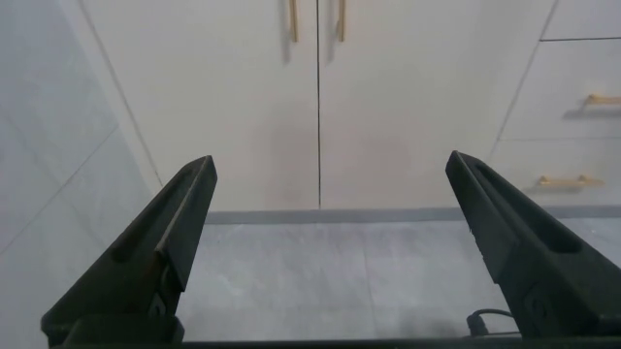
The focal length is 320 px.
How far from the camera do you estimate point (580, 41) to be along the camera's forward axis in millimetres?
597

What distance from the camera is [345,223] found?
39.39 inches

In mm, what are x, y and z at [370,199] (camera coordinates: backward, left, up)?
(-879, -168, -53)

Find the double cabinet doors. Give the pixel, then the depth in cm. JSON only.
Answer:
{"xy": [318, 87], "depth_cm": 65.6}

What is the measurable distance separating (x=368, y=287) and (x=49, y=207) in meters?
0.72

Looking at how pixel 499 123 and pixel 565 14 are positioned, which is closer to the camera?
pixel 565 14

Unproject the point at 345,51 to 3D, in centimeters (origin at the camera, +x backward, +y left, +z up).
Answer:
(-60.6, -7.0, 24.6)

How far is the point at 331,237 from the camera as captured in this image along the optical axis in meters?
0.97

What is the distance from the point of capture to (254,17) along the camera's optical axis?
565 mm

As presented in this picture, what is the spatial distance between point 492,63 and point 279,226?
700mm

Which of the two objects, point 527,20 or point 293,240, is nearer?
point 527,20

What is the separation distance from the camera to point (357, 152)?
76.9cm

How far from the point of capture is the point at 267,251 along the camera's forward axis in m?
0.94

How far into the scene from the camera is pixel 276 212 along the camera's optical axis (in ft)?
3.18

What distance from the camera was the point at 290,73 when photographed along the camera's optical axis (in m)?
0.64

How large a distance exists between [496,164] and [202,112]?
72.1 cm

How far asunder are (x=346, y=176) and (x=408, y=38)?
0.36m
